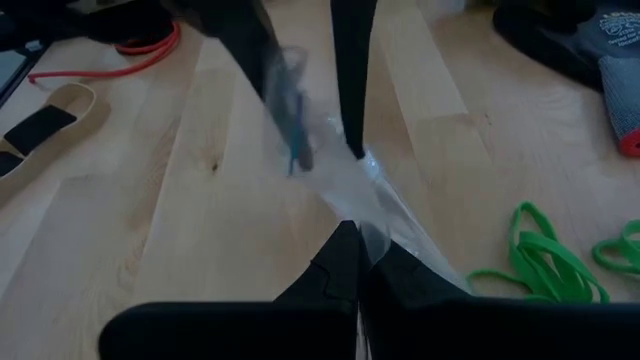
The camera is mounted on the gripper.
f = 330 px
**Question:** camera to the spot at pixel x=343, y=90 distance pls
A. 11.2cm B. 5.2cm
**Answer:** A.

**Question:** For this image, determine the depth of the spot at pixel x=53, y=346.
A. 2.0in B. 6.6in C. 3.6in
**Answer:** B.

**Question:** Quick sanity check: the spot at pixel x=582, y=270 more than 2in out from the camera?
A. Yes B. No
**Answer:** A.

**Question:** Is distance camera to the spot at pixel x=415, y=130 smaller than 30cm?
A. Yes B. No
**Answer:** A.

